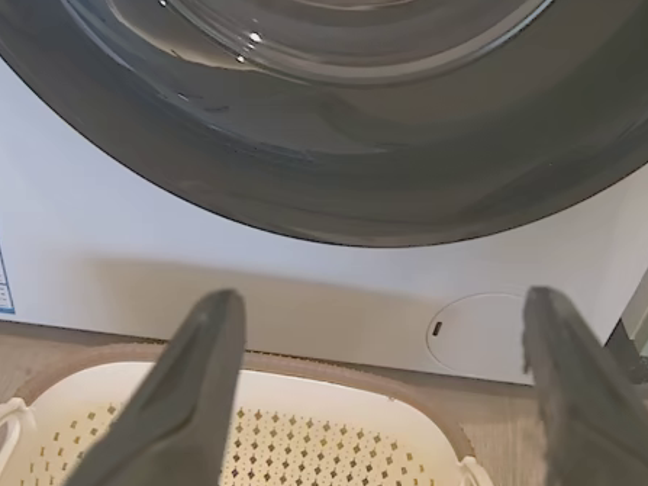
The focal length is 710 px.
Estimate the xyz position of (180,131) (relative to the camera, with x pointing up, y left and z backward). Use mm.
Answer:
(74, 94, -485)

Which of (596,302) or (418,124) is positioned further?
(596,302)

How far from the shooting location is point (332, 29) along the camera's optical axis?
1.521 ft

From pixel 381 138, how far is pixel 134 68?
0.539 ft

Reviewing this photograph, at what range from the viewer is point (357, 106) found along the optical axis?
46.6cm

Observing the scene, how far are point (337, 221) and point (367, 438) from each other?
0.531 feet

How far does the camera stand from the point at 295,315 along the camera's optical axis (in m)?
0.639

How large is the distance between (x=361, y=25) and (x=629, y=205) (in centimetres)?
24.7

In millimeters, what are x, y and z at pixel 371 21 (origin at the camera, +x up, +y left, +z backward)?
(144, -31, -457)

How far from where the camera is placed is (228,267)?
0.606m

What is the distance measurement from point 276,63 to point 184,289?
24.0 cm

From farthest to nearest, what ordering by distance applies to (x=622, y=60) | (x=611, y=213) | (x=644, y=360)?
(x=644, y=360)
(x=611, y=213)
(x=622, y=60)

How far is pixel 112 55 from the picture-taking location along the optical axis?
46.5 cm

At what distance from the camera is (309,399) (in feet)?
1.683

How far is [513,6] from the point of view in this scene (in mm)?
419

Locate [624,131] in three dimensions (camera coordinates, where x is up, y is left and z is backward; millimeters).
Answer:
(68, -181, -412)

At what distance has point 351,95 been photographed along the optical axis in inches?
18.25

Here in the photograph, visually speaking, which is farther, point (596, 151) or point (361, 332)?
point (361, 332)

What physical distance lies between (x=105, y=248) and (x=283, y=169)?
0.197 m

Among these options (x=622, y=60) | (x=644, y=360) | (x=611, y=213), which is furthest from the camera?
(x=644, y=360)

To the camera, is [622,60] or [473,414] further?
[473,414]

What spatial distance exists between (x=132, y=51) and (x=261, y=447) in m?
0.294

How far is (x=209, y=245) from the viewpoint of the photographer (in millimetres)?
592
